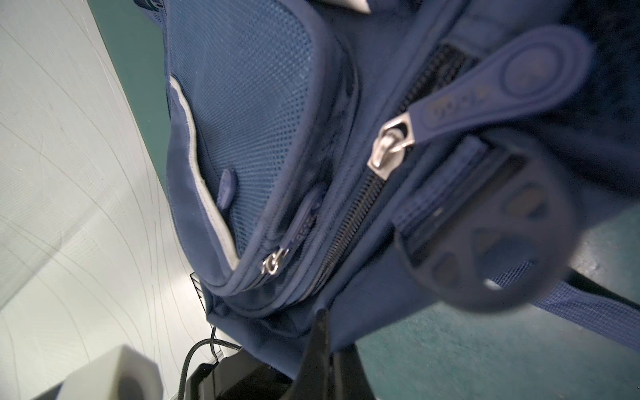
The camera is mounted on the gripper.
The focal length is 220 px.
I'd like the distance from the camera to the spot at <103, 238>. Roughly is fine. about 47 cm
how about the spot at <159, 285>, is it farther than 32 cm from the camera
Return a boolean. true
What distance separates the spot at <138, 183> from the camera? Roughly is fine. about 50 cm
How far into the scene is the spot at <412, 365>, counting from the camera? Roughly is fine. about 24 cm
